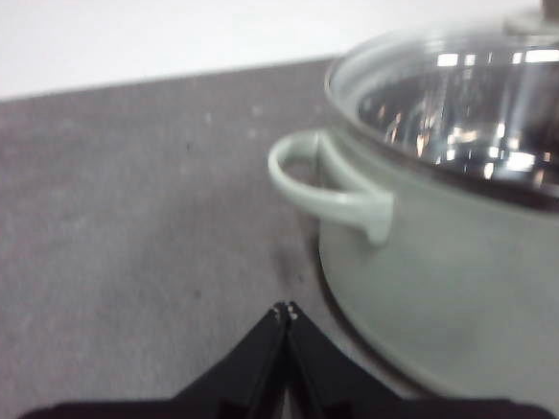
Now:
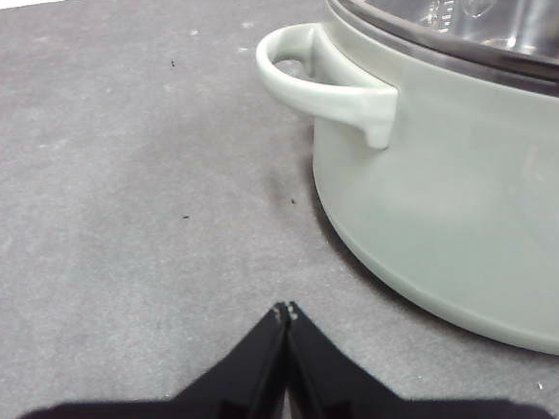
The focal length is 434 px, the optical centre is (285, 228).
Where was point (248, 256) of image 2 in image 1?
hidden
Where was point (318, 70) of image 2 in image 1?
[323, 173]
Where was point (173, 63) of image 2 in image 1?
[188, 146]
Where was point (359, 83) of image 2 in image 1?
[358, 190]
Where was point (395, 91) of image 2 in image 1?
[391, 199]
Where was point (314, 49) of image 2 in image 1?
[318, 155]
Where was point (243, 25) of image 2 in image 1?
[253, 109]
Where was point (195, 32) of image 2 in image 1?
[209, 117]
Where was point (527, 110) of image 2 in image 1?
[506, 222]
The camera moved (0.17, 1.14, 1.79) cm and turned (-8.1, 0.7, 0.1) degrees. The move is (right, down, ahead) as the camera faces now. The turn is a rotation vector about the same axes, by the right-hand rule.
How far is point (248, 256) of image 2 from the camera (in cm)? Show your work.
Same point in image 1: hidden, so can't triangulate
Estimated depth ≈ 26.3 cm
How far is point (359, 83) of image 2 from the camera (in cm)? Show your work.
Same point in image 1: (358, 190)
Lens distortion: small
With the camera's turn undone = (358, 190) rotated by (8.1, -0.7, -0.1) degrees = (354, 127)
Disparity in y = 127 - 83 = 44 px
Pixels from centre = 127 - 228 = -101 px
Depth = (focal length × move down - pixels from centre × move ahead) / disparity = (434 × 1.14 - (-101) × 1.79) / 44 = (494.76 - (-180.79)) / 44 = 675.55 / 44 = 15.4 cm
